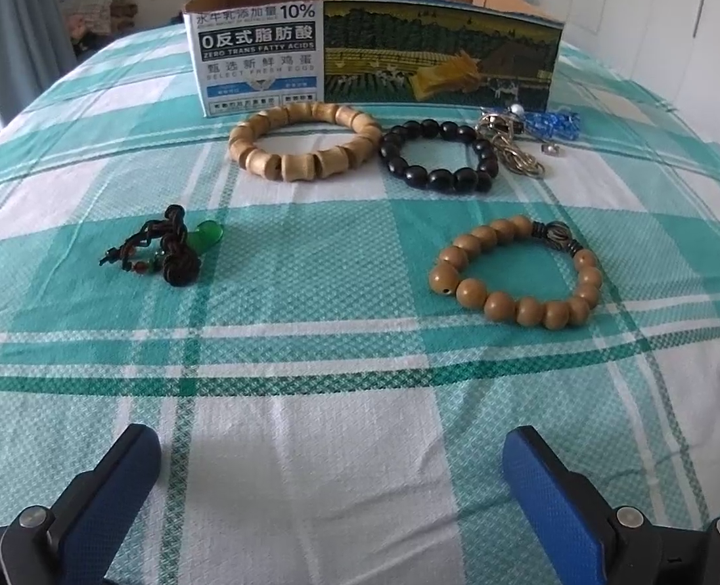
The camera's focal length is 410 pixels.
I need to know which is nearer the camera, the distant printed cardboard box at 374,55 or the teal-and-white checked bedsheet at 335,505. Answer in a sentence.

In the comparison between the distant printed cardboard box at 374,55 and the teal-and-white checked bedsheet at 335,505, the closer to the camera is the teal-and-white checked bedsheet.

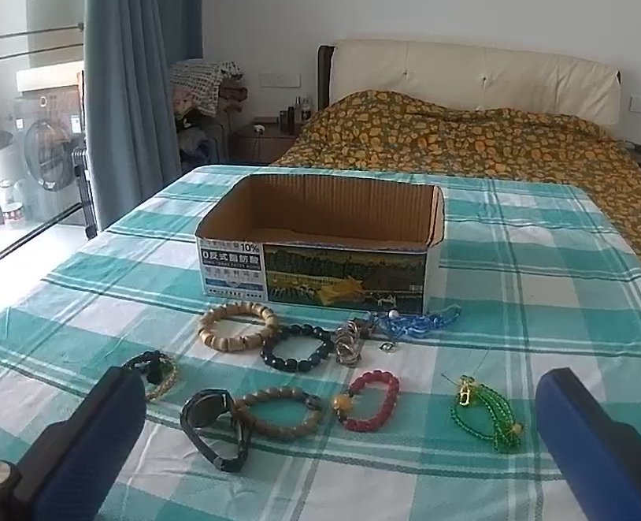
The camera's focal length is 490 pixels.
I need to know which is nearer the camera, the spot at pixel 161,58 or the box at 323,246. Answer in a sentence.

In the comparison between the spot at pixel 161,58 and the box at 323,246, the closer to the camera is the box at 323,246.

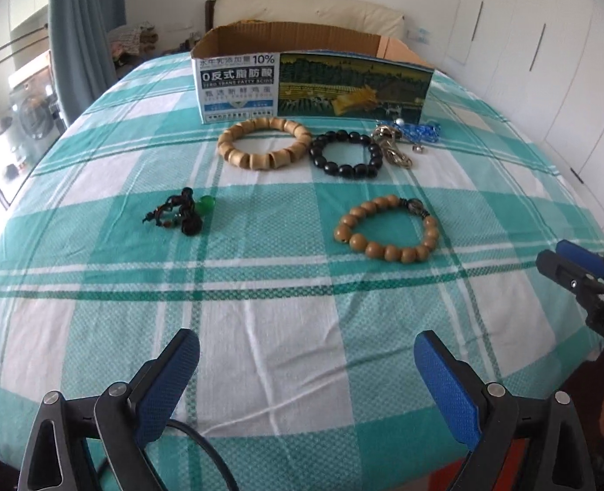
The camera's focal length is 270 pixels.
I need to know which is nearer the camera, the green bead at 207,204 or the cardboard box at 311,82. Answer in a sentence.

In the comparison between the green bead at 207,204 and the cardboard box at 311,82, the closer to the camera is the green bead.

